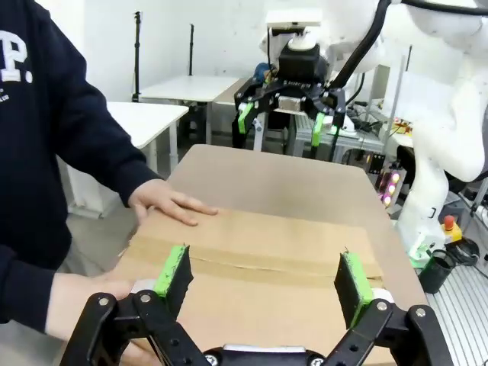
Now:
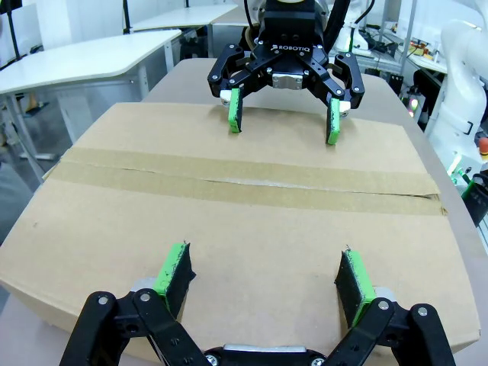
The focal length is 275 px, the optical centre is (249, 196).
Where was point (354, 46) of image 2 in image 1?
[341, 128]
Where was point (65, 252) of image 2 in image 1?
hidden
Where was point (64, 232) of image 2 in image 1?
hidden
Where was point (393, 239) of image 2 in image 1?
hidden
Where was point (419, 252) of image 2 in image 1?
hidden
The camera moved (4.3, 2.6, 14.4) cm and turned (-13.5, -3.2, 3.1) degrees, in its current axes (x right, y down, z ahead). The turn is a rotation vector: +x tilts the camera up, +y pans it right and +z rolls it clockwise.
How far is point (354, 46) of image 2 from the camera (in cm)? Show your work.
Same point in image 1: (341, 128)
Lens distortion: too large to triangulate
Depth by eye: about 160.5 cm
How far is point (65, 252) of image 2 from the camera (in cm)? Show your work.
Same point in image 1: hidden, so can't triangulate
Depth by eye: about 14.7 cm
